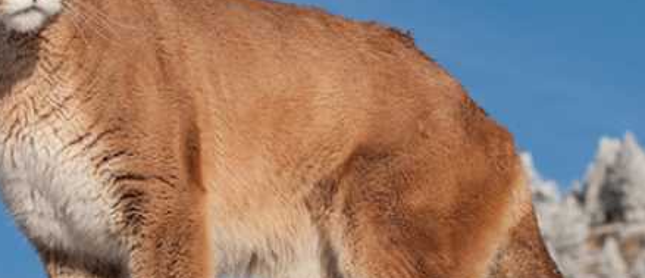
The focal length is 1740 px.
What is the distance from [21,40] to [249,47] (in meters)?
1.64

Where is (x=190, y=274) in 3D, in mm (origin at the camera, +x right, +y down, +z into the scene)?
(-811, 829, 10665)

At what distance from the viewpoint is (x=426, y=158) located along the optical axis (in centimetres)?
1160

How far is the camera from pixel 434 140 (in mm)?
11726

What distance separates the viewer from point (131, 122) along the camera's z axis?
427 inches

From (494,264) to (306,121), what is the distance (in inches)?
66.5

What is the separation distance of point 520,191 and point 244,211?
2073 millimetres

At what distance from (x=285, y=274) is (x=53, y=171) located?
5.87 feet

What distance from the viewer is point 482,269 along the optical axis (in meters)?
11.7

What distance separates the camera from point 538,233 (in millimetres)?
12066

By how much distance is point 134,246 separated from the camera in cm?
1077

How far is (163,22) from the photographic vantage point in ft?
38.0

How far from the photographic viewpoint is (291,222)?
37.9 feet

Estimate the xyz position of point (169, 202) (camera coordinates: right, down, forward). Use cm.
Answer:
(-94, 39, 1073)

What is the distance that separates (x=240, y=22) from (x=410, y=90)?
127 centimetres

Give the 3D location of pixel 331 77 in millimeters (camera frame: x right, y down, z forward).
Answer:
(60, -421, 11857)

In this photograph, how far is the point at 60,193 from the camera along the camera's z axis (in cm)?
1089

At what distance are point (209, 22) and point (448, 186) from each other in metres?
1.99
